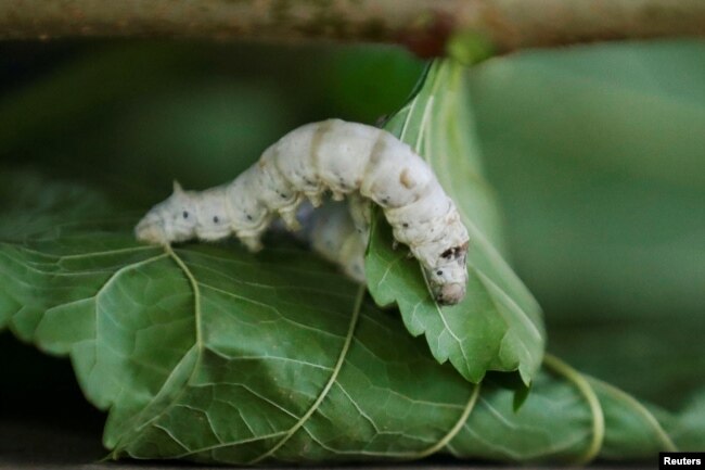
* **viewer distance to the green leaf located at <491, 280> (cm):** 22.8
